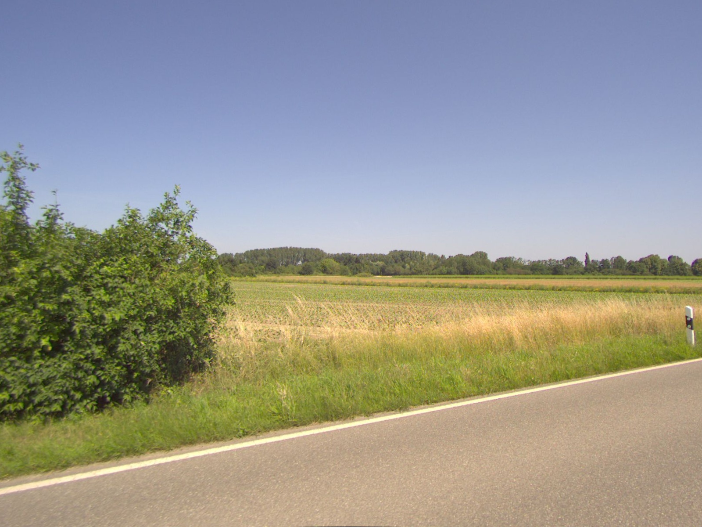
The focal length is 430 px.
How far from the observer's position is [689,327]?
11341 millimetres

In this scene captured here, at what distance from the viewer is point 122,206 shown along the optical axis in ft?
19.5

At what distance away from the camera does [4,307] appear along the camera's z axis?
189 inches

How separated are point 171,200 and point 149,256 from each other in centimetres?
122

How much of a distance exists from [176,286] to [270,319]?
16.5 meters

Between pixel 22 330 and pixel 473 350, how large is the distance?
6.90m

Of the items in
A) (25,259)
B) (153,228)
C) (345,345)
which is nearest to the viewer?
(25,259)

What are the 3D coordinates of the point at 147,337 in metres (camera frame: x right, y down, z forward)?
(-2.41, 0.85, 5.11)

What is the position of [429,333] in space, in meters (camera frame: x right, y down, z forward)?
(1.48, 1.27, 8.14)

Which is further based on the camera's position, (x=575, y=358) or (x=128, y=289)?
(x=575, y=358)

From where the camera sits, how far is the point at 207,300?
6689 millimetres

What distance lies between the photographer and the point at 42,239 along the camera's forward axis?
4.96m

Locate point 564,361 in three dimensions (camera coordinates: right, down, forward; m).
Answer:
(3.60, 1.59, 7.29)

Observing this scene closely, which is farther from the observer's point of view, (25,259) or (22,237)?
(25,259)

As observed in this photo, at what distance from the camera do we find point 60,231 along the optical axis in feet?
17.4

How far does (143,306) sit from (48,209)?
1.42 meters

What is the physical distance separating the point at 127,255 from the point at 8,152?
166cm

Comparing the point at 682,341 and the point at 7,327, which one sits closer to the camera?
the point at 7,327

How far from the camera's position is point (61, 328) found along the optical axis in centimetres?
489

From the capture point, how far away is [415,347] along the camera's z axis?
7.93m

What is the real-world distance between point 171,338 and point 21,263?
2.03 metres

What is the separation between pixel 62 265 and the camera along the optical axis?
14.8 feet

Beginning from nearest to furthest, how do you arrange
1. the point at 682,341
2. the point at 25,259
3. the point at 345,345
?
1. the point at 25,259
2. the point at 345,345
3. the point at 682,341
